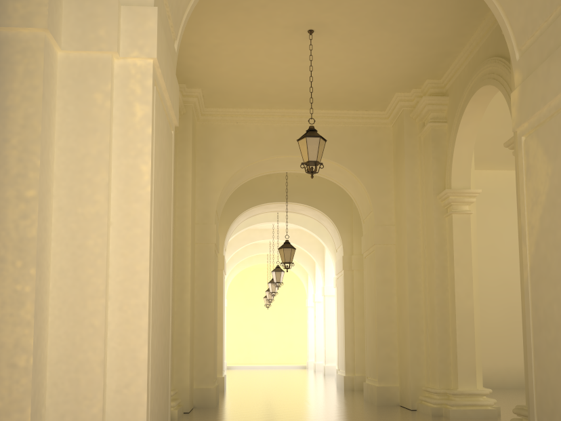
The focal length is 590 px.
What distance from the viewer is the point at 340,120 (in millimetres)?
13834

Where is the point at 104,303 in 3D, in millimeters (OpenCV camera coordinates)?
(-1298, 683, 4337)

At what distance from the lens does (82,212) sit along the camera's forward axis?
4.48 meters

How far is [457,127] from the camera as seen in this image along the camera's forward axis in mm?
11215

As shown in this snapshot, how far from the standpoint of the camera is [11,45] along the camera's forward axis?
442 cm

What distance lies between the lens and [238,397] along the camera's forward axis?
48.3 feet

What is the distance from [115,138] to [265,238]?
22.4m

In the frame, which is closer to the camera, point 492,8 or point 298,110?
point 492,8

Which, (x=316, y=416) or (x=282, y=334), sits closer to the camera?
(x=316, y=416)

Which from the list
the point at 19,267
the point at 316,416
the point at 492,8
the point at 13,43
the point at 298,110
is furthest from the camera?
the point at 298,110

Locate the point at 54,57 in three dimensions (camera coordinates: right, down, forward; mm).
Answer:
(-1700, -1140, 4660)

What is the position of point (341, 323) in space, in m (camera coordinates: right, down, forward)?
(1.87, 3.47, 17.98)

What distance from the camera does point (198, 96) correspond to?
41.8ft

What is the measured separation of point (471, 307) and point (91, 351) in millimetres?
8425

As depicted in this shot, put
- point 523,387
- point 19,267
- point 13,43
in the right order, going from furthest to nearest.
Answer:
point 523,387 > point 13,43 > point 19,267

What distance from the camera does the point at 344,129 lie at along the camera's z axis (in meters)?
13.9

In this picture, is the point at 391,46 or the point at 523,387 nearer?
the point at 391,46

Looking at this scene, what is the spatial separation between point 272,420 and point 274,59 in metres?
6.60

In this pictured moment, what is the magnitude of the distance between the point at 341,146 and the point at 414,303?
13.1 feet

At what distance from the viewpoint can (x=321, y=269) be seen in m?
26.8

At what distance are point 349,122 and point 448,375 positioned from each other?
6.07m

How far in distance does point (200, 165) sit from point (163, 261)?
8408 millimetres

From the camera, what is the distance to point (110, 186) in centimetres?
462
